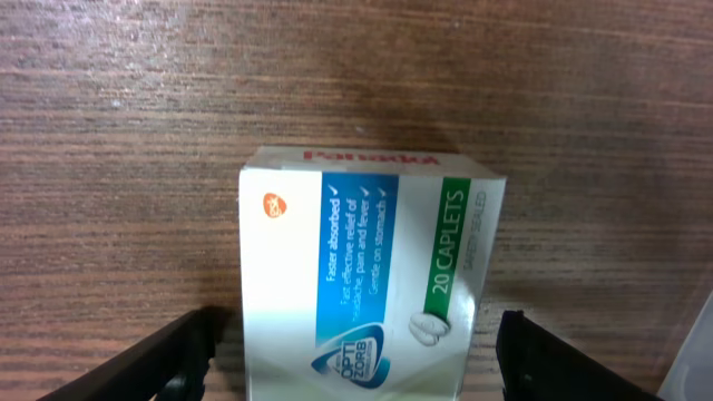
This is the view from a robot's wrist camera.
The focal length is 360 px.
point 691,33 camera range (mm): 89
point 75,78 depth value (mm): 77
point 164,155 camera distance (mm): 84
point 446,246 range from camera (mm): 73
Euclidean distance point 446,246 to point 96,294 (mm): 89
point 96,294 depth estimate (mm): 93
